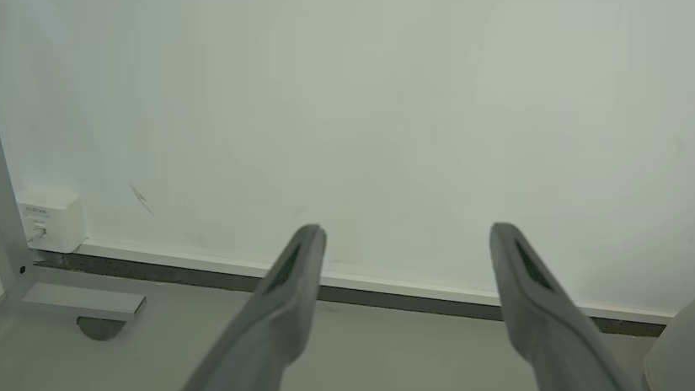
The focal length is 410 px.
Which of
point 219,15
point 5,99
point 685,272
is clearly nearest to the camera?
point 219,15

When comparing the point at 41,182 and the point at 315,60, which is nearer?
the point at 315,60

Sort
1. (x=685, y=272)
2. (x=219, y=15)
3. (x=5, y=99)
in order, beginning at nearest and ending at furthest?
(x=219, y=15), (x=5, y=99), (x=685, y=272)

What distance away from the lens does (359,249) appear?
2.469 feet

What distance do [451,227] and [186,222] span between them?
46.4cm

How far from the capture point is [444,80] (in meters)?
0.60

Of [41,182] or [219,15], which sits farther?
[41,182]

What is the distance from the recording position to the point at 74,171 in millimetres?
707

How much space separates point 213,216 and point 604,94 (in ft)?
2.21

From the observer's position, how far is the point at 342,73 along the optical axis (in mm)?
610

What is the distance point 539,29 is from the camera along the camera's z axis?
56.2 centimetres

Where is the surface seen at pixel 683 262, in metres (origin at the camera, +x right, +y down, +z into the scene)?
(0.674, 0.135, 0.731)

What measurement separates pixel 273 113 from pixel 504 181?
15.46 inches

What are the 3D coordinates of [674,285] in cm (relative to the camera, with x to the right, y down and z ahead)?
(67.8, 18.7, 75.8)

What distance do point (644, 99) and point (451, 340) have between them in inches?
21.02

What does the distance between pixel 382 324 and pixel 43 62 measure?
682 mm

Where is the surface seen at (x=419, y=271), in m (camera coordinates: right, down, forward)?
(0.140, 0.147, 0.771)

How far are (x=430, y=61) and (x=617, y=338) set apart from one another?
0.70 meters

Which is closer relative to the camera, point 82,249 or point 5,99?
point 5,99

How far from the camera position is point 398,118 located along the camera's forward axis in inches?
25.03

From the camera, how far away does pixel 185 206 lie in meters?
0.73

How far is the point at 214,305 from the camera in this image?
2.507ft

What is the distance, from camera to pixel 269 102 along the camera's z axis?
2.086 ft
